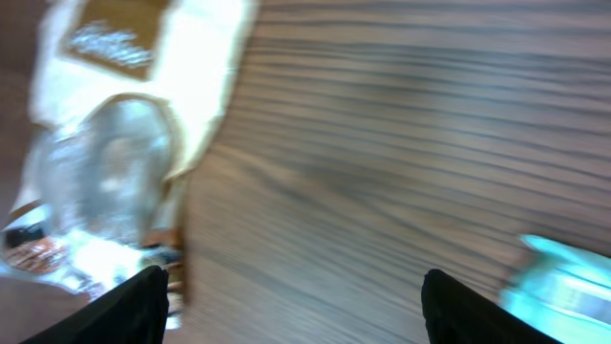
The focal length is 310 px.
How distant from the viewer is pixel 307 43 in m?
0.174

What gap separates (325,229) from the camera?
187 mm

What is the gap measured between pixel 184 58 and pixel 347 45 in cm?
9.4

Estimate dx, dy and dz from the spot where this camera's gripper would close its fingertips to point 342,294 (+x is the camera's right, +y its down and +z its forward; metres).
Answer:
(0.025, 0.041, 0.095)

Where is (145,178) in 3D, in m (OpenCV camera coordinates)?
(-0.096, 0.005, 0.189)

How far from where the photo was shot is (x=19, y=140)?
10.22 inches

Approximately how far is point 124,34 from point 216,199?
0.114 metres

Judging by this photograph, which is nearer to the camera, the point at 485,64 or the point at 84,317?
the point at 84,317

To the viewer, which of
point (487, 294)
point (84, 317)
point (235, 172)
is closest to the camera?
point (84, 317)

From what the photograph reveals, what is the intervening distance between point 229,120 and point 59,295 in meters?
0.237

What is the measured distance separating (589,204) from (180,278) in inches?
9.76

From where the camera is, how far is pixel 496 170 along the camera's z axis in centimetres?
15.4

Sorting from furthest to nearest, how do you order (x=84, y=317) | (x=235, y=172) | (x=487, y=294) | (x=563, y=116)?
(x=235, y=172), (x=487, y=294), (x=563, y=116), (x=84, y=317)

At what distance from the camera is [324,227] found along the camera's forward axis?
7.35 inches

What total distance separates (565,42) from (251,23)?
0.158m

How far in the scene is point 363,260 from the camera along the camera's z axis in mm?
182

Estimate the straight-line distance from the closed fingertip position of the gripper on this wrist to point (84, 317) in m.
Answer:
0.055

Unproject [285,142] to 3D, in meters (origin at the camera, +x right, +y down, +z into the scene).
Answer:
(-0.010, -0.017, 0.186)

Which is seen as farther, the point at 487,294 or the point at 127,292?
the point at 487,294

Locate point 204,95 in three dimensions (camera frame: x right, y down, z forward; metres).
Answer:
(-0.058, -0.045, 0.183)

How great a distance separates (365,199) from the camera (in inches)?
6.95

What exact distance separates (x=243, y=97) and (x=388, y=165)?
0.095 metres

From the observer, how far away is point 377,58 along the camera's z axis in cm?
16.4

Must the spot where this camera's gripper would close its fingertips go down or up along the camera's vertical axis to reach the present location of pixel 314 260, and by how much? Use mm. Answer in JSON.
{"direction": "down", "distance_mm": 21}

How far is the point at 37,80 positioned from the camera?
8.08 inches

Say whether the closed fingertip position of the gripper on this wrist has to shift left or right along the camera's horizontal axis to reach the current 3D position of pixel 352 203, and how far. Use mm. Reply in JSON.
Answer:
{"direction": "right", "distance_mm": 29}

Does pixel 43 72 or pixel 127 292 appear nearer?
pixel 127 292
